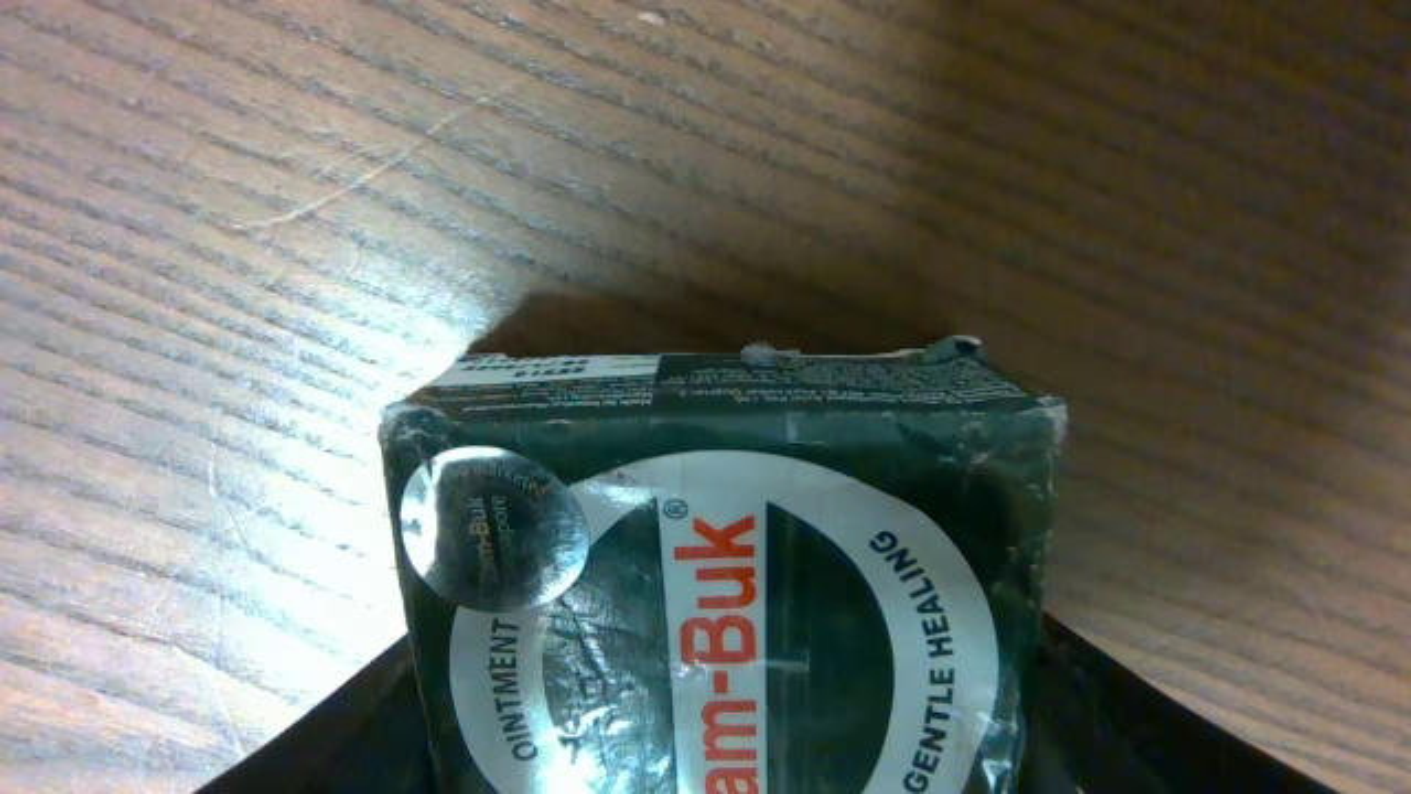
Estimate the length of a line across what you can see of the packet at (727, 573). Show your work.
Physical size ≈ 6.1 cm
Edge pixels: (403, 585), (1044, 562)
Size in pixels = √((1044 − 403)² + (585 − 562)²) = 641 px
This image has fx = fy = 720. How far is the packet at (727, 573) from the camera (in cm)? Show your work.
Distance from the camera = focal length × physical size / size in pixels = 720 × 6.1 / 641 = 6.9 cm
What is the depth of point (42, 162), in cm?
8.0
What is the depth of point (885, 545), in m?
0.07
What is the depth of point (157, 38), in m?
0.08
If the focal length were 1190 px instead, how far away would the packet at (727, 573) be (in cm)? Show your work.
Distance from the camera = focal length × physical size / size in pixels = 1190 × 6.1 / 641 = 11.3 cm
